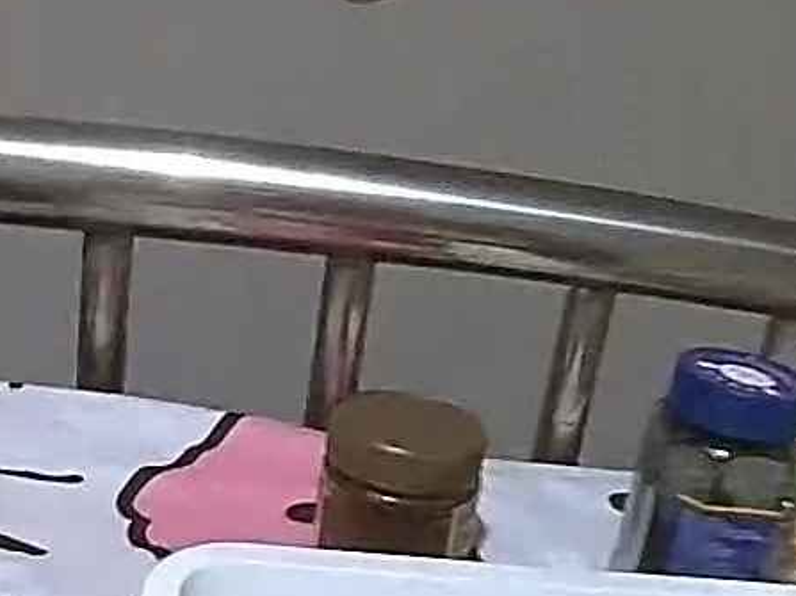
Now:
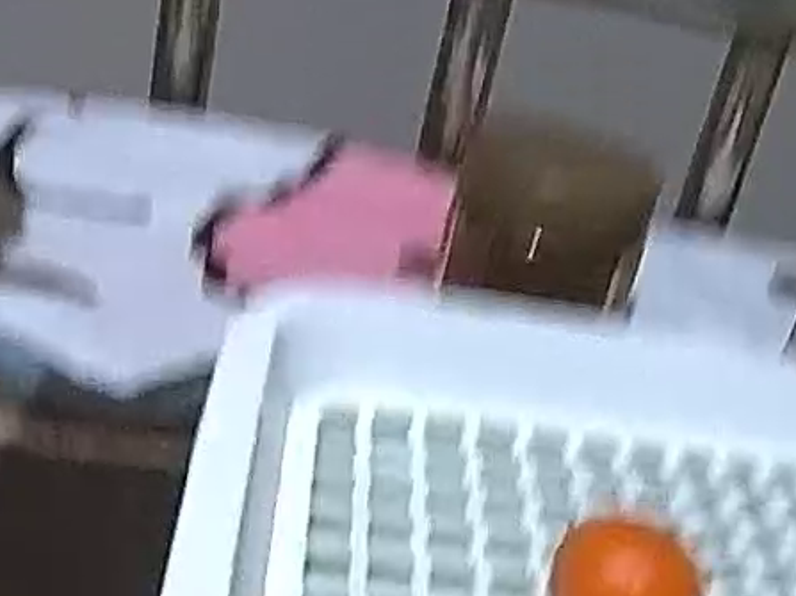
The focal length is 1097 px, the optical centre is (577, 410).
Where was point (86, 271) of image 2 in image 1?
[33, 529]
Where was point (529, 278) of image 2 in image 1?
[386, 523]
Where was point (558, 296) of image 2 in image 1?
[405, 543]
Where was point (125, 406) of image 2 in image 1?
out of view
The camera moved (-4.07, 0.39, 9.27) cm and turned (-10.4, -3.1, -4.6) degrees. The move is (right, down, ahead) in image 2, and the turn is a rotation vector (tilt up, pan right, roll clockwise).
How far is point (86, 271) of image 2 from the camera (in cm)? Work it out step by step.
Same point in image 1: (33, 529)
Lens distortion: too large to triangulate
Depth ≈ 36.6 cm
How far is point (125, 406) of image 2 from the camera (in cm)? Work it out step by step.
Same point in image 1: out of view, so can't triangulate
Depth ≈ 30.6 cm
